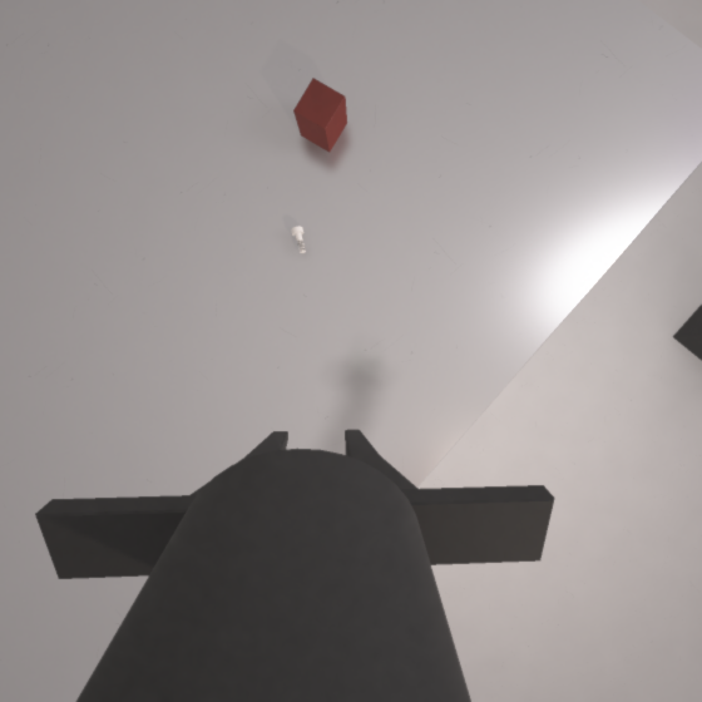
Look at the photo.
in gripper-cam coordinates, is the block at [321, 114] an up move or a down move? Tell me briefly.
Up, in the camera frame.

in gripper-cam coordinates, is the bolt at [298, 237] an up move or a down move? Tell me briefly.
Up, in the camera frame.

in gripper-cam coordinates, is the point at [124, 445] an up move or a down move? Tell me briefly.
Down, in the camera frame.

in gripper-cam coordinates, is the point at [243, 187] an up move or a down move? Tell me briefly.
Up, in the camera frame.

From the tips of the fingers, how far is it to the point at [156, 309]? Tell me briefly.
39.4 cm away.

For the bolt at [298, 237], what's the left/right correction for the gripper? Tell me briefly.
Around 4.0 cm left.

what's the side-to-side gap from the fingers to the point at [243, 187]
Tell me briefly.
For the point at [243, 187]: 11.4 cm left.

The point at [124, 445] is on the left or the right of the end effector? Answer in a sentence.
I'm going with left.

